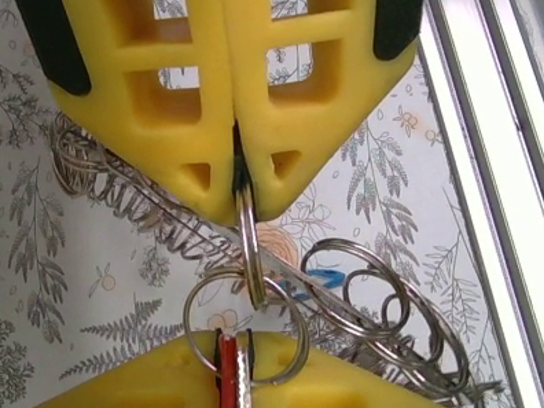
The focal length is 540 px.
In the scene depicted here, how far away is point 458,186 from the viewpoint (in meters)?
0.311

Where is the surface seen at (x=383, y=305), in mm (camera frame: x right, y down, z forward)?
(59, 54, 299)

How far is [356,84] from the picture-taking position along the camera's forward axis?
74 mm

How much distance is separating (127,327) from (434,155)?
20.0cm

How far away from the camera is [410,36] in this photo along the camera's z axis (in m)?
0.070

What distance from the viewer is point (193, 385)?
7.3 cm

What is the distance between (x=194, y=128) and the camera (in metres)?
0.076

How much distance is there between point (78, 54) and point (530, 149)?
301 mm

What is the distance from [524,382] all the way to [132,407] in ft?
0.903

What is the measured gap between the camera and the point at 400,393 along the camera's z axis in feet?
0.238

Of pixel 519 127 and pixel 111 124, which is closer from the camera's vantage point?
pixel 111 124

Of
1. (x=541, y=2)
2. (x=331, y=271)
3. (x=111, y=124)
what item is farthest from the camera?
(x=541, y=2)

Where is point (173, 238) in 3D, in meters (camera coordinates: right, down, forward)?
(-0.057, 0.020, 0.309)

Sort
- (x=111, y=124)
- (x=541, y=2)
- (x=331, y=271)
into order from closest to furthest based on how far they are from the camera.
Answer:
1. (x=111, y=124)
2. (x=331, y=271)
3. (x=541, y=2)

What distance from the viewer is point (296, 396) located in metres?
0.072

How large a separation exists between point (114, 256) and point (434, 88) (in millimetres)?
212

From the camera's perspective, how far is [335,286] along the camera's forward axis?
303mm

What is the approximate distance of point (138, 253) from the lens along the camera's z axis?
30.8 cm

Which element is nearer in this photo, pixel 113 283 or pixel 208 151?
pixel 208 151

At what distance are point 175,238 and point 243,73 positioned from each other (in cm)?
24.6

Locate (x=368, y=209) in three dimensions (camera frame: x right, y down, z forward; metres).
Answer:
(0.054, 0.003, 0.309)

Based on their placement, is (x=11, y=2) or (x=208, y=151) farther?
(x=11, y=2)
